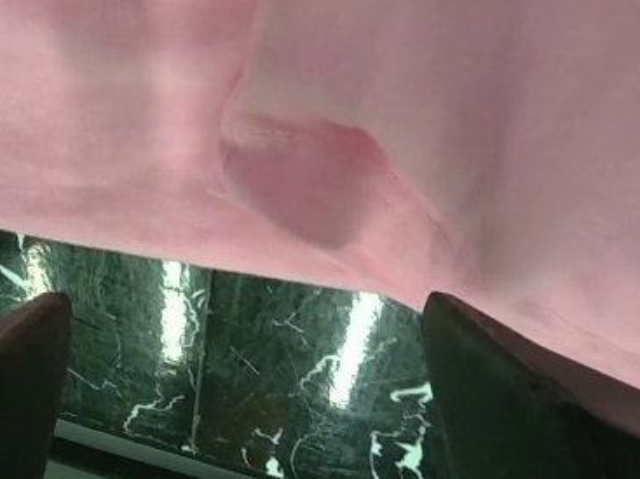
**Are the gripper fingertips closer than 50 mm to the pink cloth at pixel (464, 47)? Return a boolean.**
False

